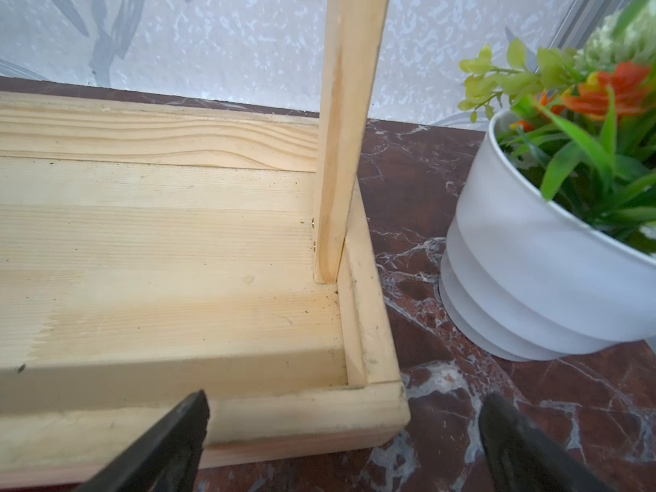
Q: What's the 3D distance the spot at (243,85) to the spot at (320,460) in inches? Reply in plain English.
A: Just about 16.5 inches.
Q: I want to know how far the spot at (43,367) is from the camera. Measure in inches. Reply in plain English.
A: About 6.1 inches from the camera.
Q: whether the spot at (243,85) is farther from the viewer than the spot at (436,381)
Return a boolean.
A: true
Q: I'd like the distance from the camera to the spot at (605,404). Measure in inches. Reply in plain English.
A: Roughly 6.8 inches from the viewpoint.
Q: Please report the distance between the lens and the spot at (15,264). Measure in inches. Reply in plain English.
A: 7.5 inches from the camera.
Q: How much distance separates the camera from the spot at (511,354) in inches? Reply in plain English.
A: 6.9 inches from the camera.
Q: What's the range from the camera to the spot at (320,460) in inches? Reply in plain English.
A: It's 5.7 inches away.
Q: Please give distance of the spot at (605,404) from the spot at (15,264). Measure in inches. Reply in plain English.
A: Around 15.7 inches, point to point.
